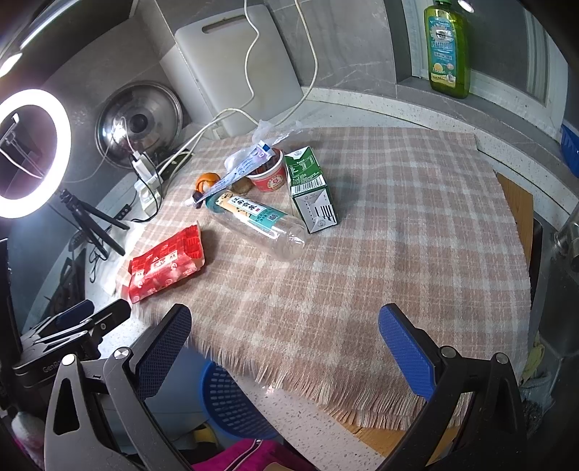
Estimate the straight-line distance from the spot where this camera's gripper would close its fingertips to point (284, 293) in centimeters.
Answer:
11.4

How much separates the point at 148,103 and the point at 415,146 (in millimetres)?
739

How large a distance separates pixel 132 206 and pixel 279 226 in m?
0.54

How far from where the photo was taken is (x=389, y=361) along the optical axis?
0.17 m

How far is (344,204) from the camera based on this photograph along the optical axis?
11.73 inches

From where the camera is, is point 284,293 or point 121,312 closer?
point 121,312

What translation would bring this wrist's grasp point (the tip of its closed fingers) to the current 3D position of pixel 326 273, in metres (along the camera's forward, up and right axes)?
(0.112, 0.001, 0.044)

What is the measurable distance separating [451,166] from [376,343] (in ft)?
0.98

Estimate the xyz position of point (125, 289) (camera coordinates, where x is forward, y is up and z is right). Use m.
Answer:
(0.326, -0.090, -0.295)

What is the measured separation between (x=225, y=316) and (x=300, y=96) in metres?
0.65

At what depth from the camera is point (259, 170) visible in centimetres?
34.1

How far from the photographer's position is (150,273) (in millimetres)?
291

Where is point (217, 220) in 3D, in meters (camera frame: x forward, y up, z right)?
(0.364, 0.035, -0.116)

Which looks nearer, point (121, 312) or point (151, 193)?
point (121, 312)

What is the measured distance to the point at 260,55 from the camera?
444mm

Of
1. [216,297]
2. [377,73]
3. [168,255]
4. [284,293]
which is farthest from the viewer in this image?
[377,73]

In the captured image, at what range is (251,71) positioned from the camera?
458 millimetres

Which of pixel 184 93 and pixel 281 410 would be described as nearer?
pixel 281 410

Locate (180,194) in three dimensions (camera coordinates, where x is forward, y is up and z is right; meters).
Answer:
(0.449, 0.102, -0.235)

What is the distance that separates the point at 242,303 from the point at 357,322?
0.13 meters

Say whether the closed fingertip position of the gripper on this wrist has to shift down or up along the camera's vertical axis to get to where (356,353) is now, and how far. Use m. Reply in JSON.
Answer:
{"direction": "down", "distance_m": 0.066}

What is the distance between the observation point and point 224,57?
15.61 inches

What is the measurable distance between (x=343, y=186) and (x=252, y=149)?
0.614 feet

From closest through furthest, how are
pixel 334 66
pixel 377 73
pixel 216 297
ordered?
1. pixel 216 297
2. pixel 377 73
3. pixel 334 66

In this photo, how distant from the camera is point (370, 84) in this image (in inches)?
16.44

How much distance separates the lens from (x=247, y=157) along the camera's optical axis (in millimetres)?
372

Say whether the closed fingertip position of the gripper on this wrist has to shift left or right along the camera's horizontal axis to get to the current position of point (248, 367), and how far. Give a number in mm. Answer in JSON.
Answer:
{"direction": "left", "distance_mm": 39}
